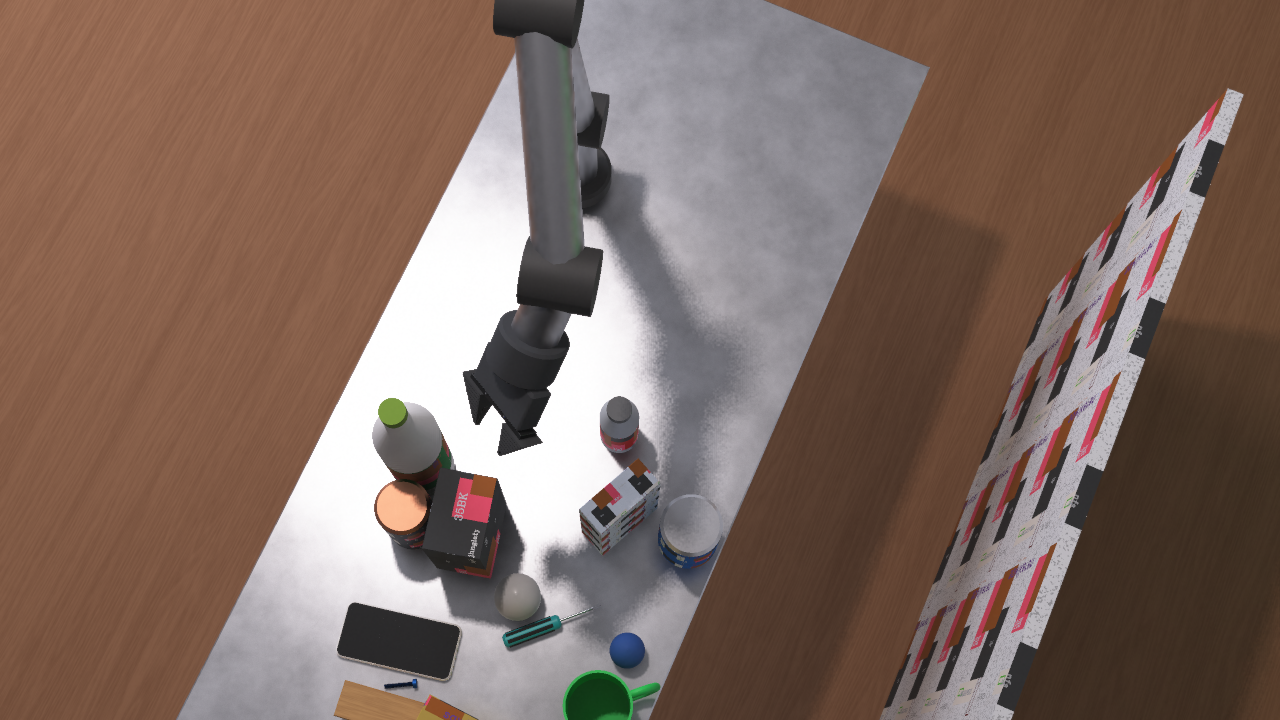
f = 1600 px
Query: What depth does the camera see the phone at (399, 641) at? Answer in meters.
Result: 1.94
Query: i need the depth for the can at (689, 531)
Answer in meters.
Result: 1.87
Query: Let me know the depth of the screwdriver at (536, 629). Answer in meters.
Result: 1.93
Query: what is distance of pixel (566, 535) to the camera
Answer in meters.
Result: 1.98
Query: Do you think pixel (406, 650) or pixel (113, 373) is closer to the camera?
Result: pixel (406, 650)
